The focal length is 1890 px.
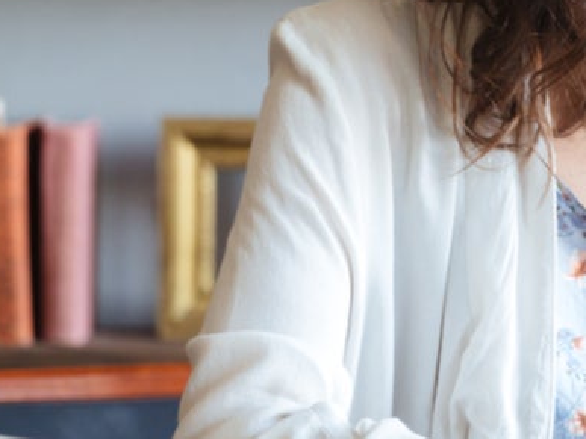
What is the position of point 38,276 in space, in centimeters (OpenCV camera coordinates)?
(-36, 8, 268)

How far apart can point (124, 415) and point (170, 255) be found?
699mm

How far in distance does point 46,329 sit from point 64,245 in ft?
0.40

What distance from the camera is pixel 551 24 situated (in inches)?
60.0

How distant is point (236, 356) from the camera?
1.31m

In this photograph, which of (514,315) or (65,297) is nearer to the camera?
(514,315)

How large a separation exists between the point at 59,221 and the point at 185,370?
838mm

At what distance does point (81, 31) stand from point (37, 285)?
41 cm

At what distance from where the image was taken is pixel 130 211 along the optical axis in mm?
2856

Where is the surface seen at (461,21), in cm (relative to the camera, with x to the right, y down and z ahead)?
(14, -16, 155)

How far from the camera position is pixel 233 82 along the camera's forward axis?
287 centimetres

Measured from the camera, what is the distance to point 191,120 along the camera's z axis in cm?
267

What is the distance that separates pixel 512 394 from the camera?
1492 mm

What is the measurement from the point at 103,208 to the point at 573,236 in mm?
1377

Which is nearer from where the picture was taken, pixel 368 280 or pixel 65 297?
pixel 368 280

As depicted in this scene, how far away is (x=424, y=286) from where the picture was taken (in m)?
1.52

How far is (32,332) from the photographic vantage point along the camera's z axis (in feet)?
8.81

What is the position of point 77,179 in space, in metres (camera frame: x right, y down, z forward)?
(-0.30, -0.06, 2.65)

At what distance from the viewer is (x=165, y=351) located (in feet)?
8.81

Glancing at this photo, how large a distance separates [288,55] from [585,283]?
12.3 inches
